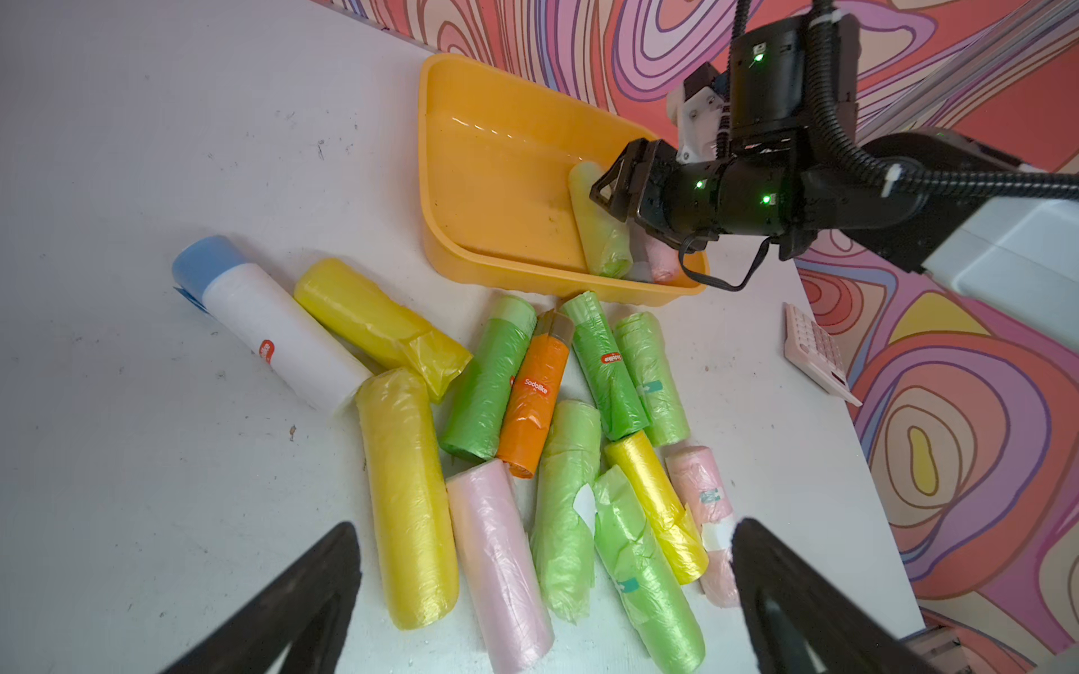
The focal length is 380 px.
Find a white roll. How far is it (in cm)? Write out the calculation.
Pixel: (275, 332)
Edge pixels: (185, 249), (353, 396)
Size in the image = √((353 − 185)² + (396 − 249)²) = 223 px
True size ≈ 14.8 cm
Depth = focal length × true size ÷ size in the image = 380 × 14.8 ÷ 223 = 25.2 cm
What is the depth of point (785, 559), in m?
0.07
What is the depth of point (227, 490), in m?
0.25
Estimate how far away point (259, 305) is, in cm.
26.5
